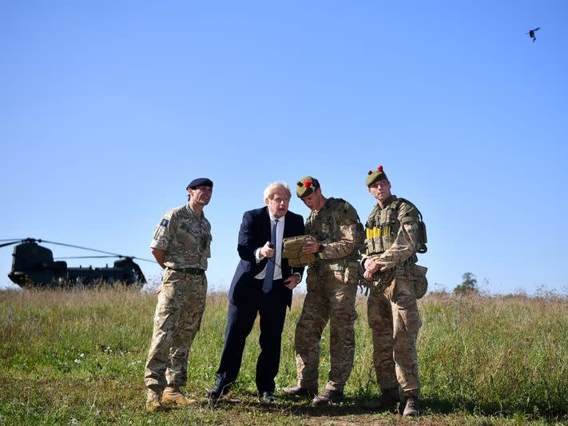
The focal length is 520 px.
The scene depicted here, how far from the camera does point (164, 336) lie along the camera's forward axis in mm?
6074

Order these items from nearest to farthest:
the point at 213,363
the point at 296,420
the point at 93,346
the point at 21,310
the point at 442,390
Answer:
the point at 296,420, the point at 442,390, the point at 213,363, the point at 93,346, the point at 21,310

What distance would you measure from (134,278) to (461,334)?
19.1 metres

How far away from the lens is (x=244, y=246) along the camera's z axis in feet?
21.4

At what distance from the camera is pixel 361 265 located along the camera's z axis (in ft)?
21.0

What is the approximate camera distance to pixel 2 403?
643cm

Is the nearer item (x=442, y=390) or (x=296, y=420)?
(x=296, y=420)

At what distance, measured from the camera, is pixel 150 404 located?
237 inches

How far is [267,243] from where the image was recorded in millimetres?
6272

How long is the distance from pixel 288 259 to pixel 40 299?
40.8 feet

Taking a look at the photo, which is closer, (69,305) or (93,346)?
(93,346)

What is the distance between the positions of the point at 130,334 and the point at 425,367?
6737mm

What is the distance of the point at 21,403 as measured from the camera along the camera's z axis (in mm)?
6264

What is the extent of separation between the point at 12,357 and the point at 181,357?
5662 millimetres

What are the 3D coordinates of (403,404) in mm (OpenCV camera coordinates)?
(1457, 2333, 6328)

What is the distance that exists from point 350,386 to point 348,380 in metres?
0.24

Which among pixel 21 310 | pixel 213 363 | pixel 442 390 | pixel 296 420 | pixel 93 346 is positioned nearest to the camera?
pixel 296 420

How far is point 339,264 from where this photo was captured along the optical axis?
636cm

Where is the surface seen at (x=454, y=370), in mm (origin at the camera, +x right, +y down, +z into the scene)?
(2394, 2216, 7325)

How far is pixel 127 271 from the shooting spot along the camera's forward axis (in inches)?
989

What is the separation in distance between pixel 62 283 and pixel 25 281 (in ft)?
6.02

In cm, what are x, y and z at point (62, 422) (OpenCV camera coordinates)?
(-235, 222, 551)
